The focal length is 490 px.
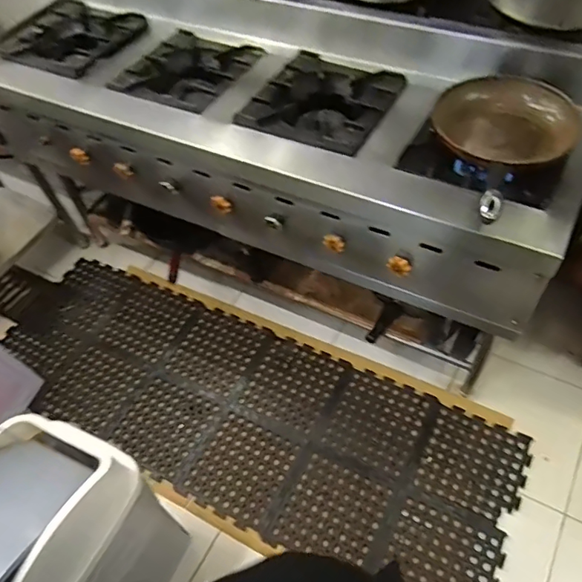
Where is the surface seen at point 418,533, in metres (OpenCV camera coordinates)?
(0.338, 0.645, 1.244)

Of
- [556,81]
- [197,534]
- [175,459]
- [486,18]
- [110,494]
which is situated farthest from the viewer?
[175,459]

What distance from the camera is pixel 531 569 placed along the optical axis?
1168mm

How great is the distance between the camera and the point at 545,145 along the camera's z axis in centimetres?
96.8

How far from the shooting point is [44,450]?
0.86 meters

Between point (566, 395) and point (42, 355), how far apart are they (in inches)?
67.12

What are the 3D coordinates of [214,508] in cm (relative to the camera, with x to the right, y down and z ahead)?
(-21.1, 60.8, 133.2)

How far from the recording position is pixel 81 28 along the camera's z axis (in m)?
1.51

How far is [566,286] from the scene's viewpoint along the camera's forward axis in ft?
5.00

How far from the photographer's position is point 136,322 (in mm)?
1769

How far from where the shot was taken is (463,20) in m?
1.17

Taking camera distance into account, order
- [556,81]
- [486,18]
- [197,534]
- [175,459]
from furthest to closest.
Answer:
[175,459] > [197,534] > [486,18] > [556,81]

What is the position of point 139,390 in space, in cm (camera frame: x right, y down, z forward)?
(-48.8, 32.7, 158.5)

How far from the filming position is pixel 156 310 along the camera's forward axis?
1783 mm

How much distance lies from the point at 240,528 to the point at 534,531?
0.78m

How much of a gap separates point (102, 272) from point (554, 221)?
1.57m

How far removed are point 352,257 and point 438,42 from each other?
0.52m

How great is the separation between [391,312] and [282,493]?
1.993 feet

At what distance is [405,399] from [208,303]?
2.498 feet

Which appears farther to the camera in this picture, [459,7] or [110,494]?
[459,7]

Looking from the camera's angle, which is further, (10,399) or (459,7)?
(10,399)

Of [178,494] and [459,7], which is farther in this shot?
[178,494]

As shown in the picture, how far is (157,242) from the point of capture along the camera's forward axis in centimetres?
170.8
